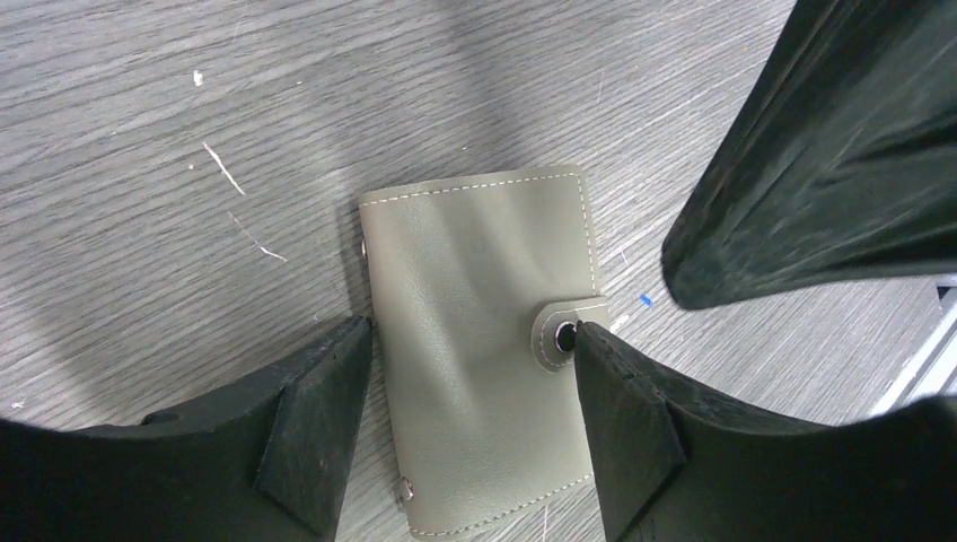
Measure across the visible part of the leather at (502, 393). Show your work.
Physical span ~ 10.2 cm
Edges: (470, 177), (520, 512)
Span in the image = sqrt((520 - 470)**2 + (512 - 177)**2) = 339 px
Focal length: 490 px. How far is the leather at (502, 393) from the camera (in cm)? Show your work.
Distance = focal length * physical span / span in the image = 490 * 10.2 / 339 = 14.7 cm
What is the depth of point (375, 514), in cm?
15.4
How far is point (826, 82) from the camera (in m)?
0.071
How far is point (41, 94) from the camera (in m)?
0.116
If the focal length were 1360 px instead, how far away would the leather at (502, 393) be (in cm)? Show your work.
Distance = focal length * physical span / span in the image = 1360 * 10.2 / 339 = 40.9 cm
